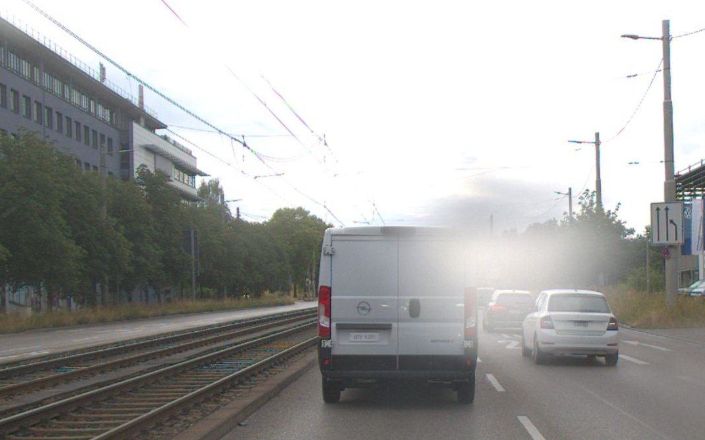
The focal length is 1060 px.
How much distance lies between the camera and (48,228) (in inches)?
2252

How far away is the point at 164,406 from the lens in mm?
14297

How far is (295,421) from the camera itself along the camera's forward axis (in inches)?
476

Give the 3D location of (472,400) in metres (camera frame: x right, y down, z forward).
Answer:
(1.49, 2.13, 12.94)

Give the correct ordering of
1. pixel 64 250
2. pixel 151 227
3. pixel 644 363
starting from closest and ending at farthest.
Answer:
pixel 644 363 → pixel 64 250 → pixel 151 227

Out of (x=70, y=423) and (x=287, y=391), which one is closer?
(x=70, y=423)

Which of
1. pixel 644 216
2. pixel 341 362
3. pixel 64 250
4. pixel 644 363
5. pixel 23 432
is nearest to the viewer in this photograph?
pixel 23 432

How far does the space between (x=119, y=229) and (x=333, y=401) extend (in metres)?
62.4

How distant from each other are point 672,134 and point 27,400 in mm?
31843

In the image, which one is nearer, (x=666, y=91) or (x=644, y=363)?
(x=644, y=363)

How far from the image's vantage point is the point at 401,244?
12.6 meters

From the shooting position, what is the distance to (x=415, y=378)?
12.4 meters

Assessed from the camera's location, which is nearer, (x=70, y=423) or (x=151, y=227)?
(x=70, y=423)

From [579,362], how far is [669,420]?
8998 mm

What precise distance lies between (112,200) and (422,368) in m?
58.3

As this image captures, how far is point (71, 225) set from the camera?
65.8 meters

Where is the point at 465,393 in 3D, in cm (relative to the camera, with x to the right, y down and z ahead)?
(140, 207, 1310)

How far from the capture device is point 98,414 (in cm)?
1319

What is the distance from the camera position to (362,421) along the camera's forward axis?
38.9 ft

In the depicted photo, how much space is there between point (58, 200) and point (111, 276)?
34.7 ft

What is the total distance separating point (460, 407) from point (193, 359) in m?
10.9

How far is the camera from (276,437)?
34.9ft

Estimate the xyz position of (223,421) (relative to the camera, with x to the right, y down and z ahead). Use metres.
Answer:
(-1.33, 1.99, 11.00)
